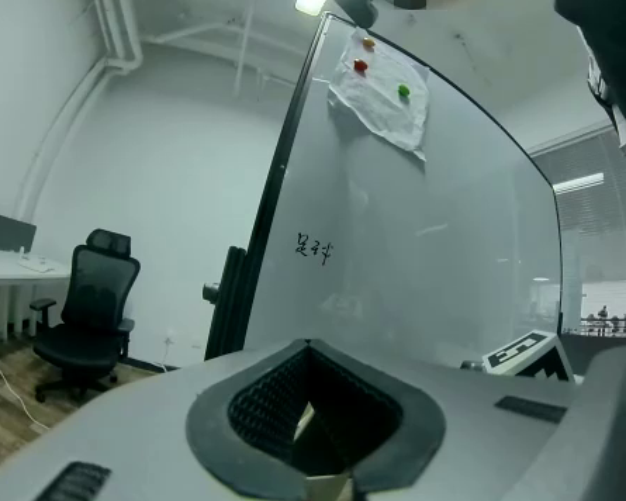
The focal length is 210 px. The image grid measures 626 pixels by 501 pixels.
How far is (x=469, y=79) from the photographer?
171.4 centimetres

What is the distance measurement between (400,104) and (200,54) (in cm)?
296.3

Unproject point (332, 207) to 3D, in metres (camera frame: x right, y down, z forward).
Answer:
(0.026, -0.057, 0.277)

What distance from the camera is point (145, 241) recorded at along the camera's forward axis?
1532mm

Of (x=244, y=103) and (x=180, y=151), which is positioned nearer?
(x=180, y=151)

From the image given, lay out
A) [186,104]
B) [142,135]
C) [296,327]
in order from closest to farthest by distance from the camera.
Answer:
[296,327] < [142,135] < [186,104]

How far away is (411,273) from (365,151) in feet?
0.66

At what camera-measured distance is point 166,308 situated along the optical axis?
1.57 metres

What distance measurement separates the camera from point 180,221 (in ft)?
5.51

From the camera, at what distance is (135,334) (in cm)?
143.5

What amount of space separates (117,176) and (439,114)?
2.32 meters

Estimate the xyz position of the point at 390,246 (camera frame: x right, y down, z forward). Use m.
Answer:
(0.113, -0.004, 0.300)

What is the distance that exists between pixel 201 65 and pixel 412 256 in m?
3.00

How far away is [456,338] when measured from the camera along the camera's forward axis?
0.33 m

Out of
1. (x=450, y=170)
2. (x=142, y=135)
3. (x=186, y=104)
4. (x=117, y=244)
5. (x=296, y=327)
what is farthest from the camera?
(x=186, y=104)

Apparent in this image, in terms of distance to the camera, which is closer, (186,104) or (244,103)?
(186,104)

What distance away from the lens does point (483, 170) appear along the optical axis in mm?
413

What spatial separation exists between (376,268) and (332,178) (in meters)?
0.14

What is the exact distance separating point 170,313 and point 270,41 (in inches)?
114.06

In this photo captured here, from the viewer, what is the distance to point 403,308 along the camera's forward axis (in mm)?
299

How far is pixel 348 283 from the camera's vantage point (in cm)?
27.4

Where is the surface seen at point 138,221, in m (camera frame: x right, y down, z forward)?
(-1.499, -0.230, 1.510)
